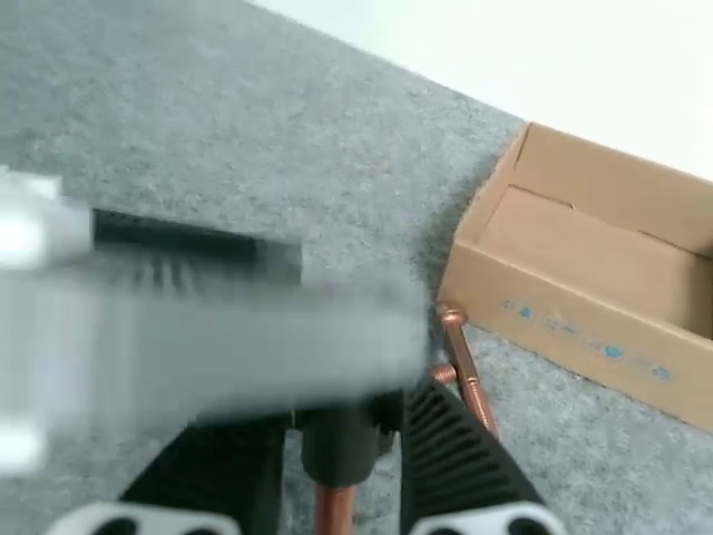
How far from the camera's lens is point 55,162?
0.34 meters

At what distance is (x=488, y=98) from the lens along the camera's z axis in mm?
481

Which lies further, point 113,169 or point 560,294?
point 113,169

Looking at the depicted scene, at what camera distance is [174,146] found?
365 millimetres

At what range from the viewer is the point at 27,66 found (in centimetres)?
42.6

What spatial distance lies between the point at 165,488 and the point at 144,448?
147 millimetres

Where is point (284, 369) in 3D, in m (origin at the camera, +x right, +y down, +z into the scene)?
(-0.013, 0.015, 0.074)

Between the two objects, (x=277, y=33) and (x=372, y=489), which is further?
(x=277, y=33)

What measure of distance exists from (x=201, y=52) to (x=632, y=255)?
41.7cm

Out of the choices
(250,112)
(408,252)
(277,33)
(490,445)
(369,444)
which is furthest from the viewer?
(277,33)

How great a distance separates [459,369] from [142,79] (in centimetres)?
36.9

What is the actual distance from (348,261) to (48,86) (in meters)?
0.30

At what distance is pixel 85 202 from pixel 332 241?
15.3 centimetres

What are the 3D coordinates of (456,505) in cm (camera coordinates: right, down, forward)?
(1.4, 3.8, 8.0)

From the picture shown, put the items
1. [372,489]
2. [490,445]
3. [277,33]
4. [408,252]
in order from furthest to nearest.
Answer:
[277,33], [408,252], [372,489], [490,445]

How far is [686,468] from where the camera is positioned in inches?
9.07

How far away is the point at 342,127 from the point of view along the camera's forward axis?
41.4cm

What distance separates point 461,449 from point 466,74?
0.45m

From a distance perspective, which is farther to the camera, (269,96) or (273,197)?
(269,96)

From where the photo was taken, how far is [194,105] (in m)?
0.41

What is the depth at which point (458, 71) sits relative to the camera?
48.5cm

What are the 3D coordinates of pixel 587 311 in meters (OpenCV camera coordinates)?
(0.098, 0.020, 0.228)

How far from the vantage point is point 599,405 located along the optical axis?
0.819 ft
